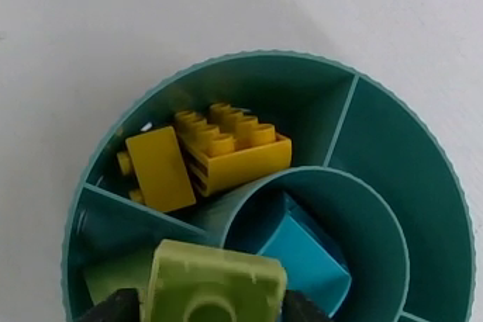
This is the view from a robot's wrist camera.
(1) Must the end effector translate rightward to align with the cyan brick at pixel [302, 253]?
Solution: Yes
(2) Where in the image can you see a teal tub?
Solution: [413, 165]
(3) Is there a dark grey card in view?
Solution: No
